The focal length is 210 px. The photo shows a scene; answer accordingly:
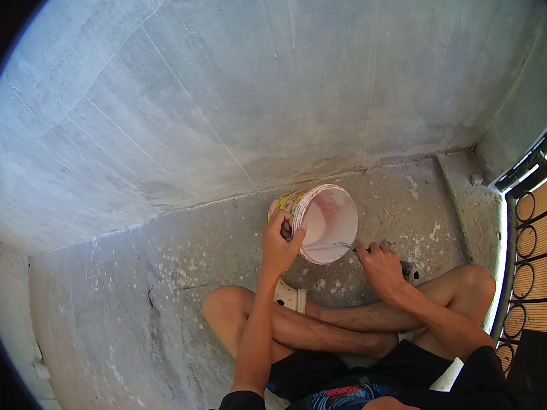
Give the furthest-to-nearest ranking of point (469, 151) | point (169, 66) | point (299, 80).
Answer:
point (469, 151) → point (299, 80) → point (169, 66)

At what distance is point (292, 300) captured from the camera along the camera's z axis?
1.566 ft

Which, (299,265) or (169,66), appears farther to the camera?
(299,265)

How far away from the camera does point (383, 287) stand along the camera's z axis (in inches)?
12.93

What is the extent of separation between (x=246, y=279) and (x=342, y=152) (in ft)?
1.495

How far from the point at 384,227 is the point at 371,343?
32.1 cm

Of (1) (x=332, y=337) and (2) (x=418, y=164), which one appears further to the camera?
(2) (x=418, y=164)

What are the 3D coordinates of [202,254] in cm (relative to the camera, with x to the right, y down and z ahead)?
(-24.6, 16.8, 67.8)

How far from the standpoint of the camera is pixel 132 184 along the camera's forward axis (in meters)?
0.538

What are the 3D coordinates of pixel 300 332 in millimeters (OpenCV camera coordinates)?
(52, 275, 395)

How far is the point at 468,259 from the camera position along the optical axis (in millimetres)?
405

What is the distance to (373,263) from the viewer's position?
35.3cm

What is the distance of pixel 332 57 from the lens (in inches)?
10.45

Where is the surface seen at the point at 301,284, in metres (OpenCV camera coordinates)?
(0.076, 0.226, 0.566)

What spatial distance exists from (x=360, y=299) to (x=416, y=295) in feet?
0.763

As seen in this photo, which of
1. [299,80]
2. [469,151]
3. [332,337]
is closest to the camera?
[299,80]

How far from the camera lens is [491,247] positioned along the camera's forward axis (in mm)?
373

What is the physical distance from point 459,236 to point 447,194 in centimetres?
14.1

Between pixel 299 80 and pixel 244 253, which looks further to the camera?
pixel 244 253

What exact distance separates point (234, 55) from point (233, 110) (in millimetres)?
120

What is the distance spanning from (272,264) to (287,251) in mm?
38

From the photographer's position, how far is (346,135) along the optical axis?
0.453m

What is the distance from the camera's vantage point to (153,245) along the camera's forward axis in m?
0.748
